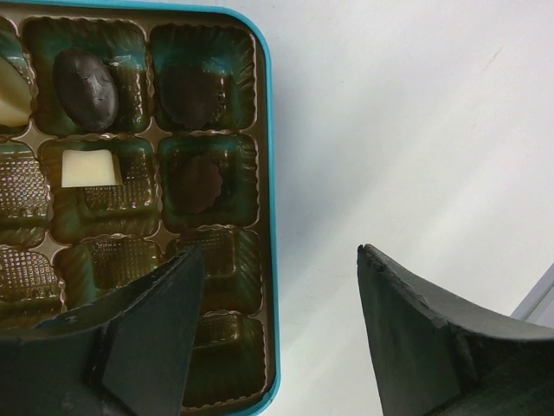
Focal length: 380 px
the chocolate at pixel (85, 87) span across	2.3 cm
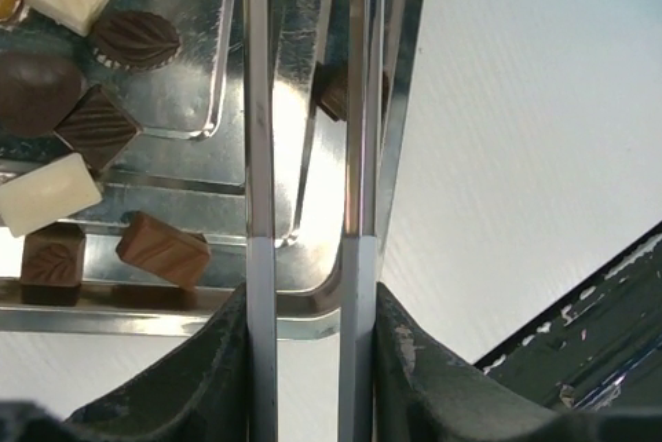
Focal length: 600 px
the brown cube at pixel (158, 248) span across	2.1 cm
